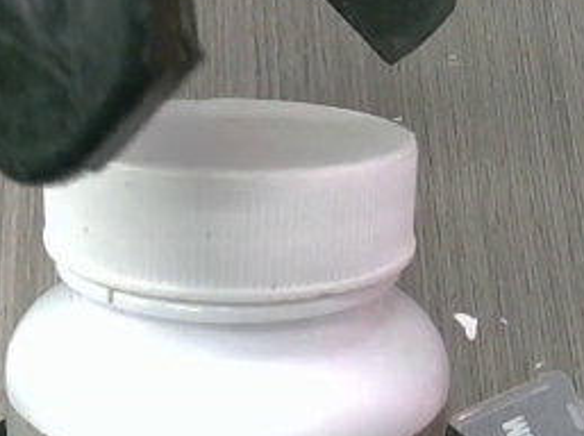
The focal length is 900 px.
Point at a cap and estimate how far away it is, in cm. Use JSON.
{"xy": [239, 200], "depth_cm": 8.4}
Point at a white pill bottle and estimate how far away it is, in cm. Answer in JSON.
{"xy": [230, 382], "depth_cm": 8.7}
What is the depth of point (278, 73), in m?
0.34
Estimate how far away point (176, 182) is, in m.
0.08
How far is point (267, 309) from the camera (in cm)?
8.6
